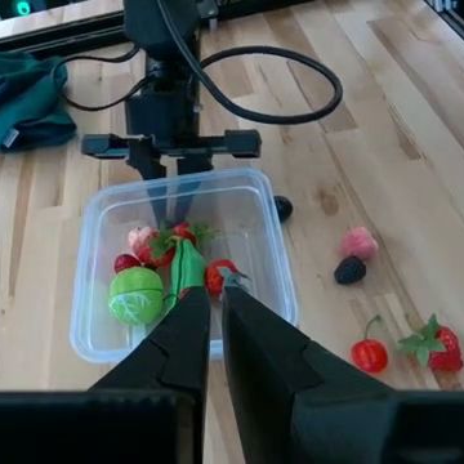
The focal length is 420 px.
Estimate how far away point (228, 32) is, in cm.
65.4
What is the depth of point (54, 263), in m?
0.423
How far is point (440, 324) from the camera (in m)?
0.331
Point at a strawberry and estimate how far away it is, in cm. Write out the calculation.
Position in the image: (431, 343)
Opposite edges: (422, 365), (451, 330)
Size in pixels = sqrt((451 - 422)**2 + (365 - 330)**2) = 45 px
Actual size ~ 3.3 cm
Depth = focal length * actual size / size in pixels = 420 * 3.3 / 45 = 30.8 cm
